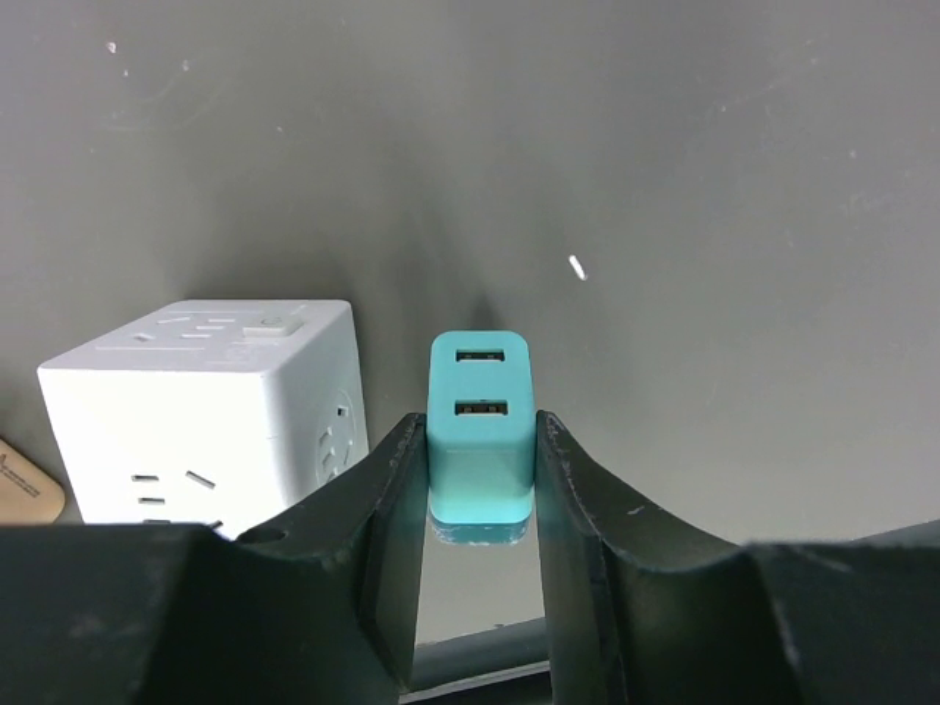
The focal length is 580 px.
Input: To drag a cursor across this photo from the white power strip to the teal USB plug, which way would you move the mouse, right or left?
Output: Right.
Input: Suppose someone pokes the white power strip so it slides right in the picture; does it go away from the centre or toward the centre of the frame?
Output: Toward the centre.
